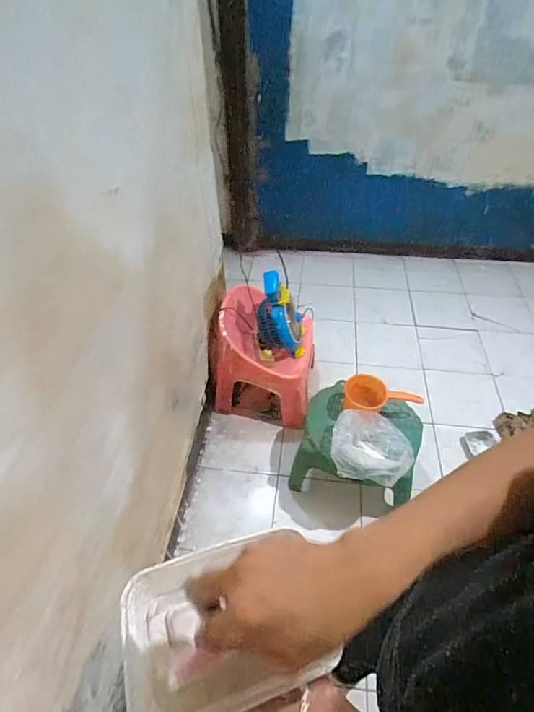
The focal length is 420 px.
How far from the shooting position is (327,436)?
1268 millimetres

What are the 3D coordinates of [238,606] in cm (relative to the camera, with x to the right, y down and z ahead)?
(-1.8, 15.9, 27.0)

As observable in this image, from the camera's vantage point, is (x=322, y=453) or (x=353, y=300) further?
(x=353, y=300)

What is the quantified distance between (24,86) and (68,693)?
1199mm

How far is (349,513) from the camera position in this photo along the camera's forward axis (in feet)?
4.66

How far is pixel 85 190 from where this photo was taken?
41.25 inches

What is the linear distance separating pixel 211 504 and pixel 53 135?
113.1 cm

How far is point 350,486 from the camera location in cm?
145.7

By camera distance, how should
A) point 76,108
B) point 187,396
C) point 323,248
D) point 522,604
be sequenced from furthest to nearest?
point 323,248 → point 187,396 → point 76,108 → point 522,604

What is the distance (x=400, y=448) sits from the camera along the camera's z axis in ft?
4.01

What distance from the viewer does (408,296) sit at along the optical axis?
2076mm

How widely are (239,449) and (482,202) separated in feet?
5.23

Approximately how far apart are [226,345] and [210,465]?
443 millimetres

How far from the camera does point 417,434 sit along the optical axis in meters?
1.32

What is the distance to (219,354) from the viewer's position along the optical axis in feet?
4.66

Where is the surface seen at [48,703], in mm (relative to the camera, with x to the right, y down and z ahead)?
(-361, 575, 703)

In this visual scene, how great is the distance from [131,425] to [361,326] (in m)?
1.19

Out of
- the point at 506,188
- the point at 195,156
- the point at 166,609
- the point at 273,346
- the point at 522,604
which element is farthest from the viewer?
the point at 506,188

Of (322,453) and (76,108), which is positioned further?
(322,453)

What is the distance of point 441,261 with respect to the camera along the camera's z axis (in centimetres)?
223.9

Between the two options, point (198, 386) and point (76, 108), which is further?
point (198, 386)

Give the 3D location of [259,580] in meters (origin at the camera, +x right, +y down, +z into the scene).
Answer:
(-0.005, 0.146, 0.275)

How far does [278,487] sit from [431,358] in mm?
888
